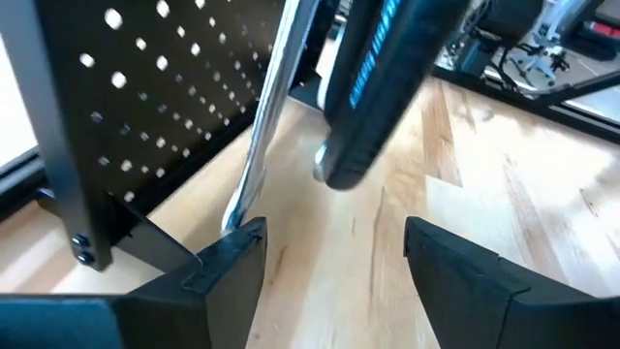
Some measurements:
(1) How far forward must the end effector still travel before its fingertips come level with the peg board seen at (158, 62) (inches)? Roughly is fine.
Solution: ~2 inches.
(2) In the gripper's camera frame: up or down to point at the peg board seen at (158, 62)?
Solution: Up.
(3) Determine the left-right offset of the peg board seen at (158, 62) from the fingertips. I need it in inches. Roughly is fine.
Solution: 3 inches to the left.
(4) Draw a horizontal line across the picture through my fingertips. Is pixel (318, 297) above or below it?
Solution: Below.
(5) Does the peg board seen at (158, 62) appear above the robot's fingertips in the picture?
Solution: Yes.
